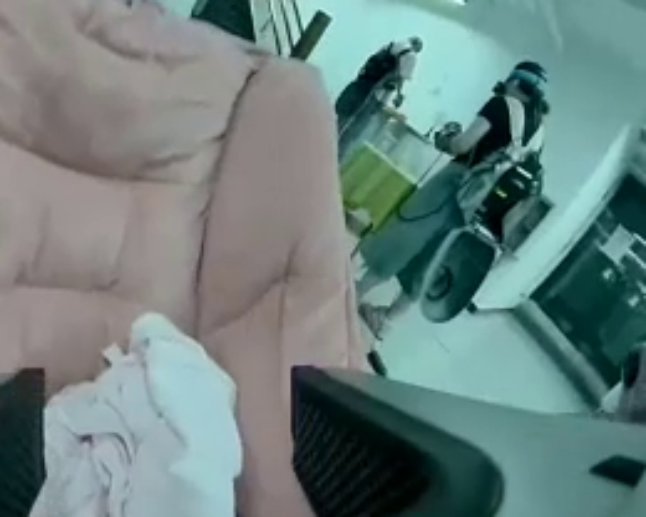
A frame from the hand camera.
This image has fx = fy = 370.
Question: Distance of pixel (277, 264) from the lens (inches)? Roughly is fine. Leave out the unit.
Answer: 19

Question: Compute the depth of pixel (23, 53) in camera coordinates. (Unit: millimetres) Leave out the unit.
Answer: 232

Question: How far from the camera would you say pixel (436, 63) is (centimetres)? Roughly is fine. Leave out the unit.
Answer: 403

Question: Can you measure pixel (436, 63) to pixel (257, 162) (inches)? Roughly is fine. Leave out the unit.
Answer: 169

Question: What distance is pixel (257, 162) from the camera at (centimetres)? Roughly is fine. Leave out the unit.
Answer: 48

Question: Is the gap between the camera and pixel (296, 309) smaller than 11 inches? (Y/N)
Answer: N

